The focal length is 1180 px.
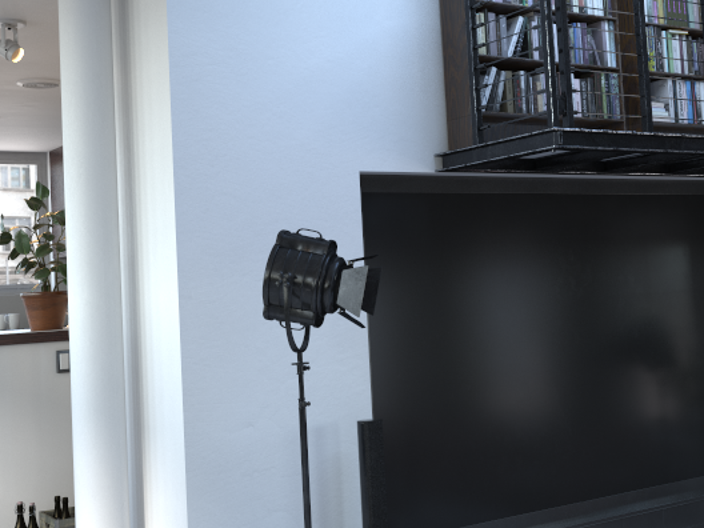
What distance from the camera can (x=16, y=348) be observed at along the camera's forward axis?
667 cm

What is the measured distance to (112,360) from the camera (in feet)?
18.5

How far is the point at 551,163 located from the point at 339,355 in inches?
62.7

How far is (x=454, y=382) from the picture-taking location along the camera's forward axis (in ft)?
20.6

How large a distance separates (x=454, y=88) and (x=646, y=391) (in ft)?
7.44

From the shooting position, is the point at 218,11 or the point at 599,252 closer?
the point at 218,11

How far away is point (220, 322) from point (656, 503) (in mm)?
3052

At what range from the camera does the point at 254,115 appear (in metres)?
5.61

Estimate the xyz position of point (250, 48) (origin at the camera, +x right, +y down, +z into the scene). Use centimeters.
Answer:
(-48, -102, 562)

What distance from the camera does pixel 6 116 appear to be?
33.9ft

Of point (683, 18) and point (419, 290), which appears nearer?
point (419, 290)

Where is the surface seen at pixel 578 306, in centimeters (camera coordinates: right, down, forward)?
(131, 25, 676)

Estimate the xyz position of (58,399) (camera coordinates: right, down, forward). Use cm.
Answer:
(-160, 74, 677)

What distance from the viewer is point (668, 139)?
5.77 m

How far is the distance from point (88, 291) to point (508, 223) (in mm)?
2291

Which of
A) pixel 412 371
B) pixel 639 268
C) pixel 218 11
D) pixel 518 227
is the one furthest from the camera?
pixel 639 268

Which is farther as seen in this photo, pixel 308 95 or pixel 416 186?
pixel 416 186

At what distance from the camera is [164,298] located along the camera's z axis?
5.50 metres

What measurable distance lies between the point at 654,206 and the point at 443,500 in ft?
7.56

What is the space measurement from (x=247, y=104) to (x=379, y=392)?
1.59m

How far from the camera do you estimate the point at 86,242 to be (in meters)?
5.62

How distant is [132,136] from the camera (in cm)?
578

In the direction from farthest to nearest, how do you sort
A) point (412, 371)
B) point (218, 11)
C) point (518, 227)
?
point (518, 227) → point (412, 371) → point (218, 11)
